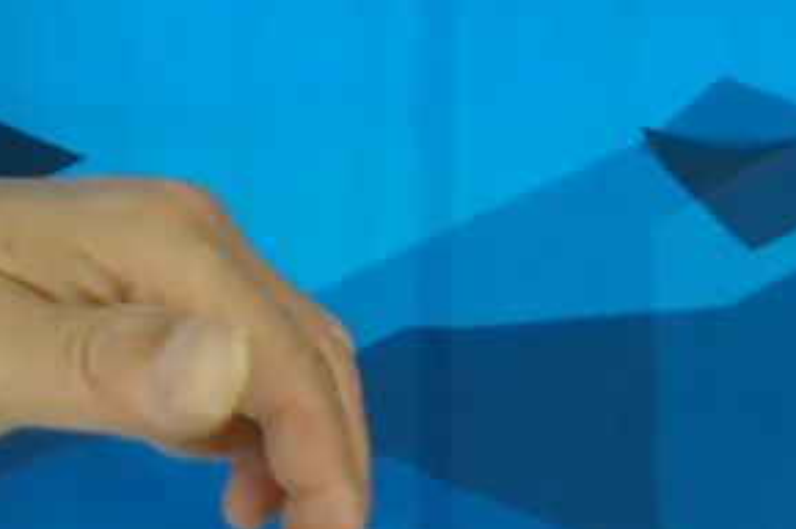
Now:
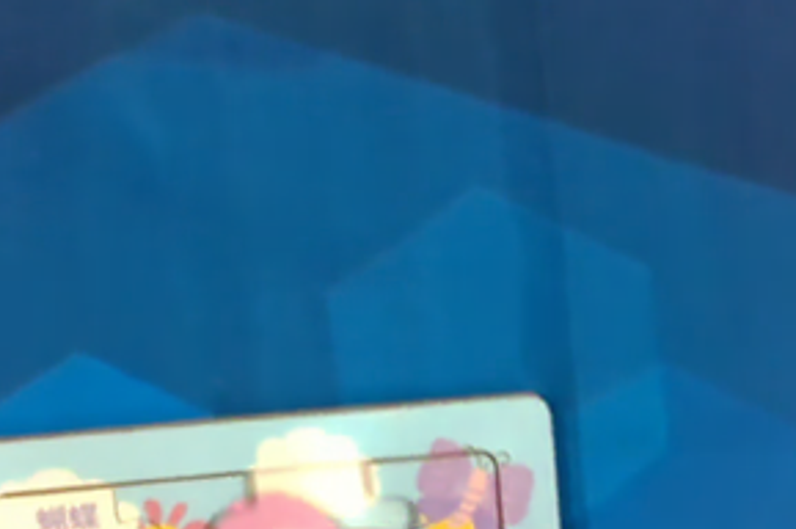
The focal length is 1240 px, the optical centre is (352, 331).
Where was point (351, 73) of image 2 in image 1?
hidden
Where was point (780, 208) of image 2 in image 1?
out of view
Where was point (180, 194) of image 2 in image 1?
[188, 511]
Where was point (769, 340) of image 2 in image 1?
out of view
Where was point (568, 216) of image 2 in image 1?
out of view
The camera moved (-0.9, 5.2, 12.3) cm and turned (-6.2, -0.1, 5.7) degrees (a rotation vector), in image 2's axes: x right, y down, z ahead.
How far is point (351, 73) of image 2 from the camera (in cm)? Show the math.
In image 1: hidden, so can't triangulate
Estimated depth: about 28.9 cm
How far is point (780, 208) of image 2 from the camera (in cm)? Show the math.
In image 1: out of view, so can't triangulate
Estimated depth: about 29.6 cm
